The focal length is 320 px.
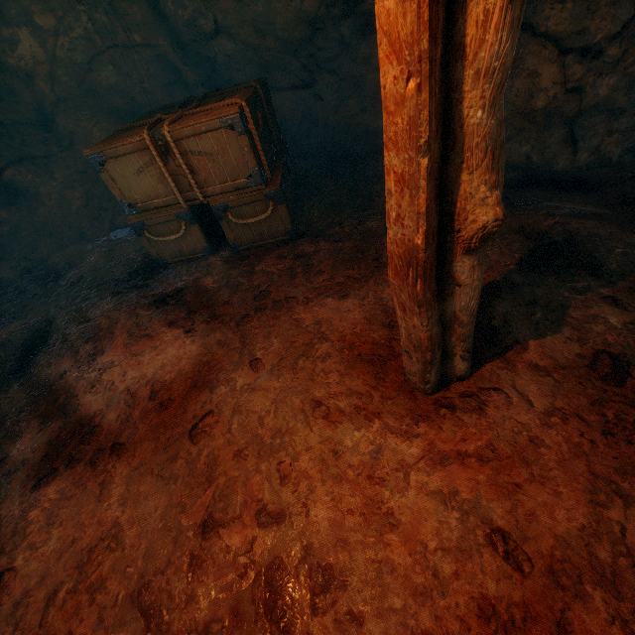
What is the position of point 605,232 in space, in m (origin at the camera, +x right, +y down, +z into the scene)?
(2.82, -0.83, 3.11)

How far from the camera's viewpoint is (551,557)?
63.0 inches

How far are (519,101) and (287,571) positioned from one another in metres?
5.54

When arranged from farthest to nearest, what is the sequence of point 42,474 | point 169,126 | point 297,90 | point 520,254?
point 297,90 → point 169,126 → point 520,254 → point 42,474

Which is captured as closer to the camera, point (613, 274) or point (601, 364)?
point (601, 364)

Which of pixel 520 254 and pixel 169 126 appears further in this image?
pixel 169 126

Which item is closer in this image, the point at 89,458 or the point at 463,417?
the point at 463,417

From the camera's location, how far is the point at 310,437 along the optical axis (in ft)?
7.59

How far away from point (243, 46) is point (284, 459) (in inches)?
290

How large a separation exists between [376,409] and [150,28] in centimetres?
802

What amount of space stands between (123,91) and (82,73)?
29.5 inches

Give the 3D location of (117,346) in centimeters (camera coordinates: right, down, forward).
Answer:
(-224, 33, 356)

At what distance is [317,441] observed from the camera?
229cm

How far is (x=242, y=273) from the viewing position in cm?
425

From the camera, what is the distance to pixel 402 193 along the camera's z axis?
139 centimetres

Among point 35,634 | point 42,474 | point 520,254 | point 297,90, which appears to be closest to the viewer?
point 35,634

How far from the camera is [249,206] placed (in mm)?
4242

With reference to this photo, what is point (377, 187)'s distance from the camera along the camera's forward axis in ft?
16.5

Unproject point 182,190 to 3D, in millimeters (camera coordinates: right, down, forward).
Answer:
(-1755, -1652, 4113)

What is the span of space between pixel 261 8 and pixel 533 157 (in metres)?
5.09

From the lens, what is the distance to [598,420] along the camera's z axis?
2.02 m

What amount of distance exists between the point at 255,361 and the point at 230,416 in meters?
0.58

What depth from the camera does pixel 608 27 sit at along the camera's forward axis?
3.36 m
